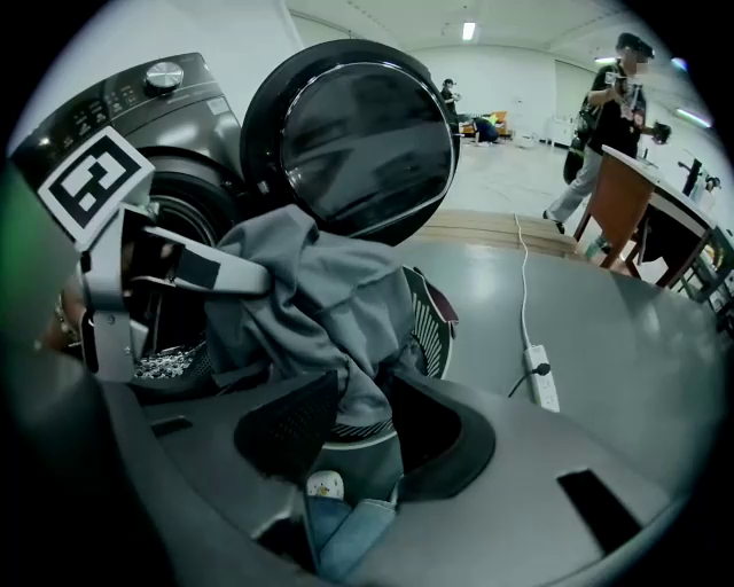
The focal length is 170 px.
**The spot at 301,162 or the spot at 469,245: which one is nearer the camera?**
The spot at 301,162

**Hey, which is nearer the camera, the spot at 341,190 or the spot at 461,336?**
The spot at 341,190

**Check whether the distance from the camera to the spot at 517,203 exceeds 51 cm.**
Yes

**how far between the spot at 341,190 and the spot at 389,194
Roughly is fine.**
10 cm

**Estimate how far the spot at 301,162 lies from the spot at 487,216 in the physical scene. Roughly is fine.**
126 cm

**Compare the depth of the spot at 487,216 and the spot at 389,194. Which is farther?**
The spot at 487,216

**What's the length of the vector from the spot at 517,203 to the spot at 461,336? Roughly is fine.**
162 cm

